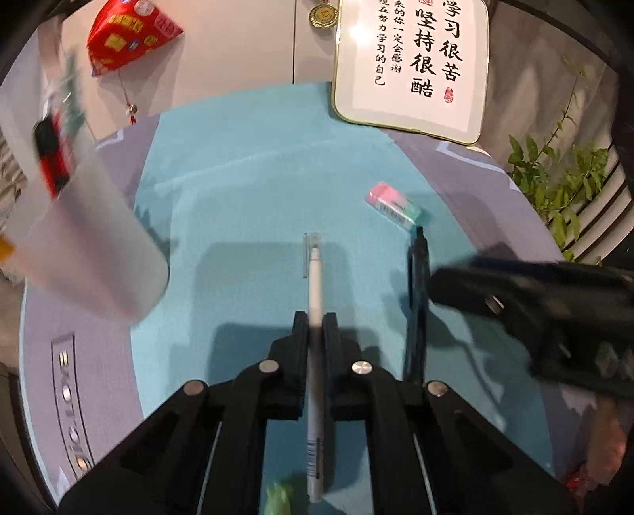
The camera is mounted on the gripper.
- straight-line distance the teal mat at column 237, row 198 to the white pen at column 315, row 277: 9cm
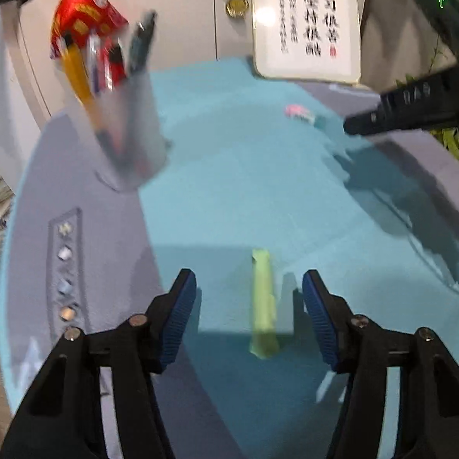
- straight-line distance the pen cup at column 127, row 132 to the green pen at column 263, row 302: 15cm
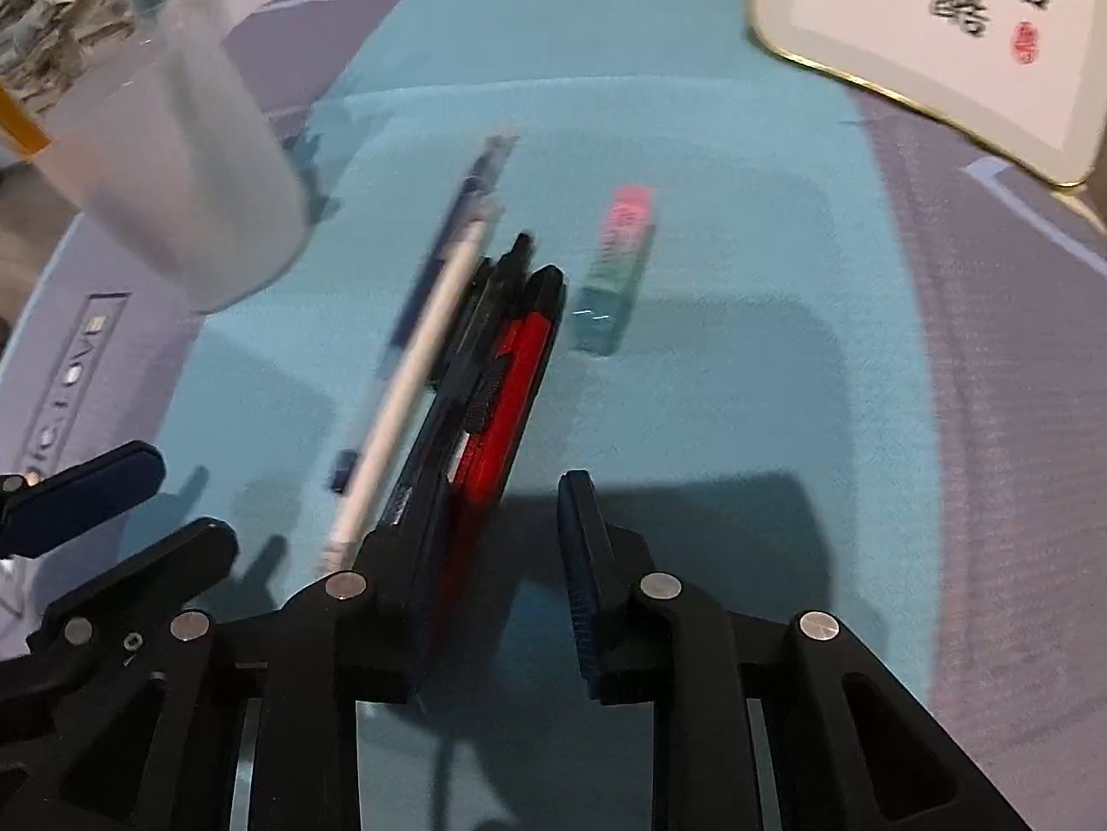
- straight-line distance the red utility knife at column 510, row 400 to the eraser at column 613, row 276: 4cm
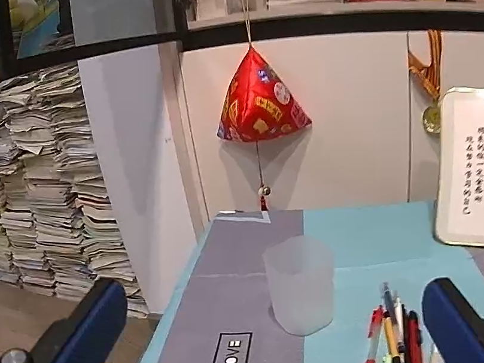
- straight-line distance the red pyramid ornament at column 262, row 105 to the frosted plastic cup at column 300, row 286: 42cm
